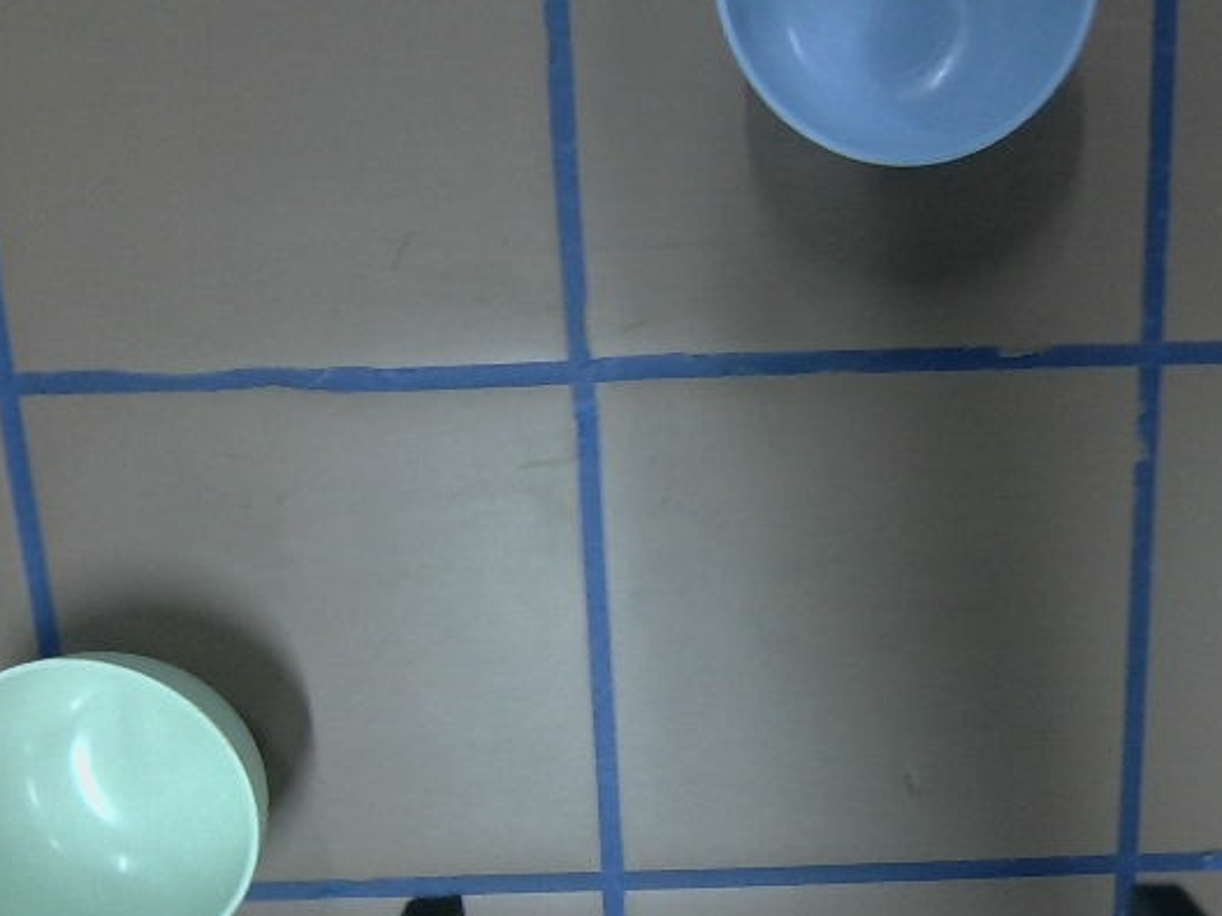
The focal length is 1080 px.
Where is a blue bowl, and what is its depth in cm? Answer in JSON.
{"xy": [900, 66], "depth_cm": 42.2}
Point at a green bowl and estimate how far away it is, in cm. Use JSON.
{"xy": [112, 803], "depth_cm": 47.5}
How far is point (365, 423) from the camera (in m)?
0.456
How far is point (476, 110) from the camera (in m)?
0.431
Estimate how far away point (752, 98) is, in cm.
43.2
